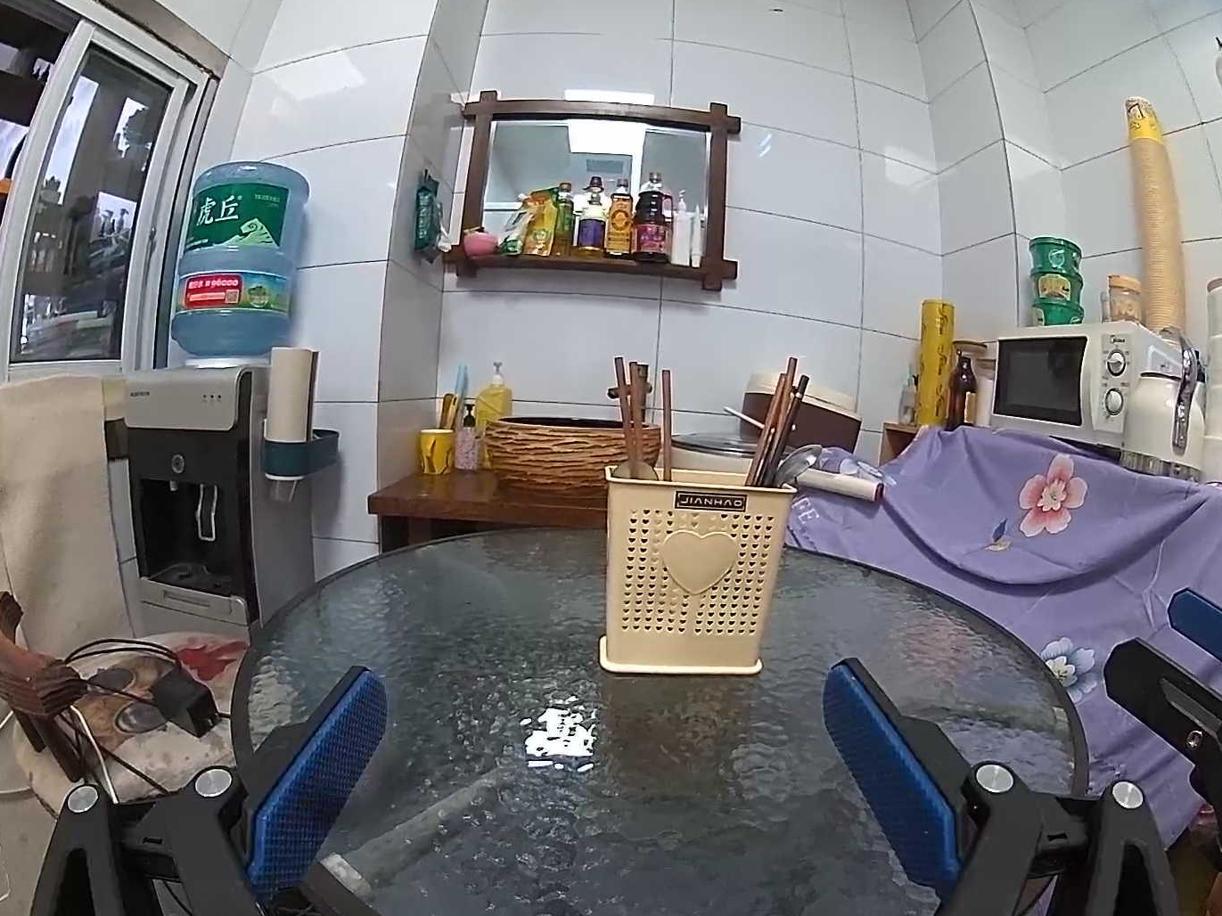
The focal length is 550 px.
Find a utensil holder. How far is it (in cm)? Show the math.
Position in the image: (694, 570)
Opposite edges: (607, 569), (775, 577)
Apparent size = sqrt((775 - 607)**2 + (577 - 569)**2) = 168 px
True size ~ 13.2 cm
Distance from the camera = focal length * true size / apparent size = 550 * 13.2 / 168 = 43.2 cm
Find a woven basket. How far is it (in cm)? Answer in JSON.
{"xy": [554, 445], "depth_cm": 104.3}
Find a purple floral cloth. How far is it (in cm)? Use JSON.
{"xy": [1053, 552], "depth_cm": 69.4}
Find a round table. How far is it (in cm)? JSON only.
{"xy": [430, 624], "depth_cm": 49.2}
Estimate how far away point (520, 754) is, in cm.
31.5
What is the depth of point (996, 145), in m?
0.974
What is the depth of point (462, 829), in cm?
24.4
